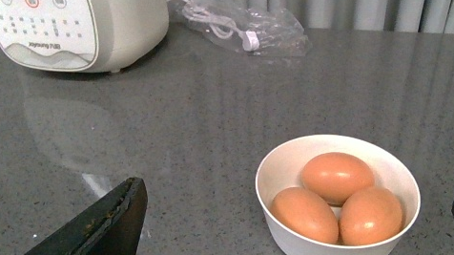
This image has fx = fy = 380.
Which one would leave less free room on a small plate if set down on it, the egg @ (297,206) or the white bowl @ (279,168)?

The white bowl.

Suppose a robot must pull the egg @ (297,206), not push it, so it ends up further off-centre in the image. Which side of the egg @ (297,206) should the gripper hold, right or left?

Right.

